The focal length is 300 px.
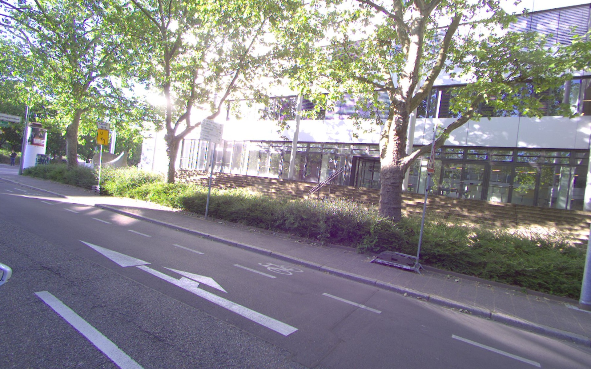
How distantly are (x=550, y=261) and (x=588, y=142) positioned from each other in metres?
13.5

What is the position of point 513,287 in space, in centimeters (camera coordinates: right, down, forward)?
(464, 196, 649)

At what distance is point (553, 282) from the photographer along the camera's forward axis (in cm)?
627

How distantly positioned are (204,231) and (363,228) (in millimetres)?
4671

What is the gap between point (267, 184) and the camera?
65.5 feet

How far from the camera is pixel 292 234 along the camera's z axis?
9.70 meters

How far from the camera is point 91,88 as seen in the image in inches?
679

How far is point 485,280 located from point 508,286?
41 centimetres

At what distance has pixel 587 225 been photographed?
1171cm

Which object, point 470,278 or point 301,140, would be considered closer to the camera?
point 470,278

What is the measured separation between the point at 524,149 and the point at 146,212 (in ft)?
64.6

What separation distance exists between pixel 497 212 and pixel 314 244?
930cm

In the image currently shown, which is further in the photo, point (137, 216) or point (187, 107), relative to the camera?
point (187, 107)

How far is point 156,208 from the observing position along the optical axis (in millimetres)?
12706

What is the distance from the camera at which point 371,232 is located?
26.4 ft

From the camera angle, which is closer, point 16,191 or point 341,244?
point 341,244

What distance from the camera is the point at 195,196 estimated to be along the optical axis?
12493 mm

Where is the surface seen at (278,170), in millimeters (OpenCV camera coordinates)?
(-1931, -2182, 31312)

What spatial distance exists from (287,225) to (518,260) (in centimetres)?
587

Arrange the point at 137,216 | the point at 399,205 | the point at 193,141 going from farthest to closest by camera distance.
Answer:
the point at 193,141 > the point at 137,216 > the point at 399,205

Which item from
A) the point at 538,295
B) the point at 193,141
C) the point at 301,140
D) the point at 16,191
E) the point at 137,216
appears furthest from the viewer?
the point at 193,141

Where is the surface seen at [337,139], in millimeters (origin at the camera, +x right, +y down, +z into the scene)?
(3073, -3865, 23023)

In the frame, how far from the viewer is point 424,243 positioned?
7.70 meters
